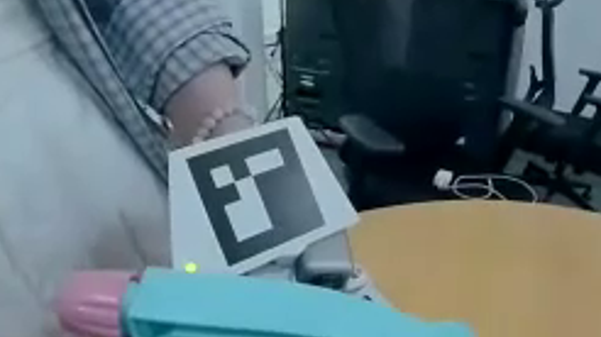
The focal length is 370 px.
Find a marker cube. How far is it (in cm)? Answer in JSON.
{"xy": [260, 199], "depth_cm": 16.3}
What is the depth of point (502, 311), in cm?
32.6
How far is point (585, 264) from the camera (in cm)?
38.2
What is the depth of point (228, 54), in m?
0.247
